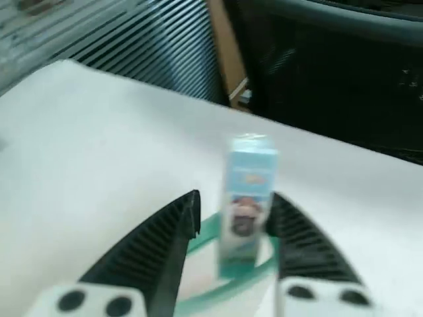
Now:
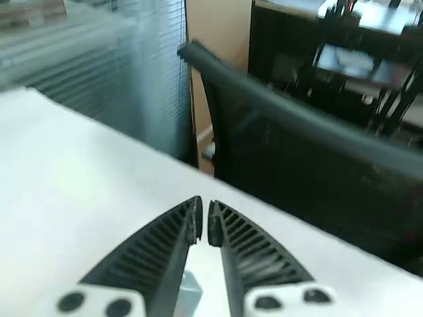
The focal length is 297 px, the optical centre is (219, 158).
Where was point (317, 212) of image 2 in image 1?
[369, 143]
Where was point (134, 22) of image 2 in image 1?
out of view
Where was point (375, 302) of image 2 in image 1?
out of view
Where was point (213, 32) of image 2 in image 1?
out of view
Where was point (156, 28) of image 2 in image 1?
out of view
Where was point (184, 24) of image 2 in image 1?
out of view
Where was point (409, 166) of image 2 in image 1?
out of view
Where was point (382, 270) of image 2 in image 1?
out of view
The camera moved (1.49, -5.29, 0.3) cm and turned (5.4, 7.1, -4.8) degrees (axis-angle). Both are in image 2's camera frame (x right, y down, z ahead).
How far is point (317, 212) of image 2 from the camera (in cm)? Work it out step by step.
Same point in image 1: (369, 143)
Lens distortion: small
Corrected for the turn = (369, 143) rotated by (-5.4, -7.1, 4.8) degrees = (325, 182)
Shift in y = 182 - 212 = -30 px
Pixels from centre = 182 - 158 = 24 px
Depth = (focal length × move down - pixels from centre × move ahead) / shift = (297 × (-5.29) - 24 × 0.3) / (-30) = (-1571.13 - 7.2) / (-30) = -1578.33 / (-30) = 52.6 cm
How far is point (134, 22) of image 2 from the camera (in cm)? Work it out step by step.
Same point in image 1: out of view, so can't triangulate
Estimated depth ≈ 84.3 cm
